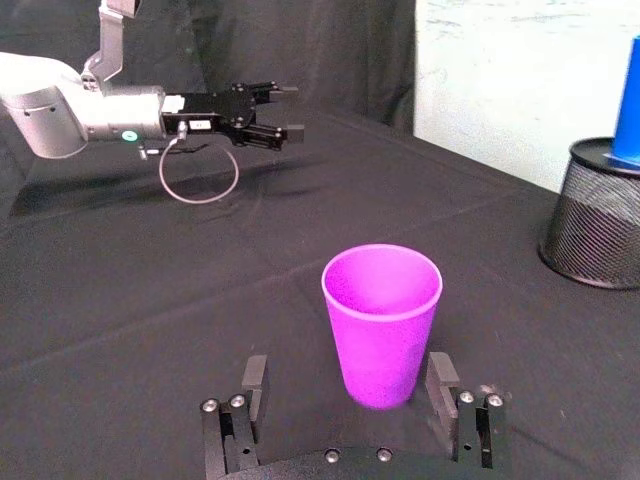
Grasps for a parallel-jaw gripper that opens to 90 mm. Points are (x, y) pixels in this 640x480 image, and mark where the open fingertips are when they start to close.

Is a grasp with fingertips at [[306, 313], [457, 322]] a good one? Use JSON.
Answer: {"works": true}

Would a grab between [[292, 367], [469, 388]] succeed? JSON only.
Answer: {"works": false, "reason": "slips"}

